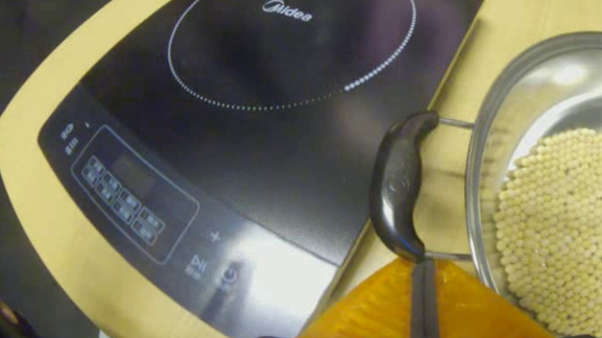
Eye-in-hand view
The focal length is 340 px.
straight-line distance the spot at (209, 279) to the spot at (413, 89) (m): 0.165
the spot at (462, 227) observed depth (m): 0.192
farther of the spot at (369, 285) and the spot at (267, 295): spot at (267, 295)
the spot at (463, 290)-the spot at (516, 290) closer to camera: spot at (463, 290)
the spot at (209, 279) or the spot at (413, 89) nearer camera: spot at (209, 279)
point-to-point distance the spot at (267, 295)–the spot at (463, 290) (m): 0.088
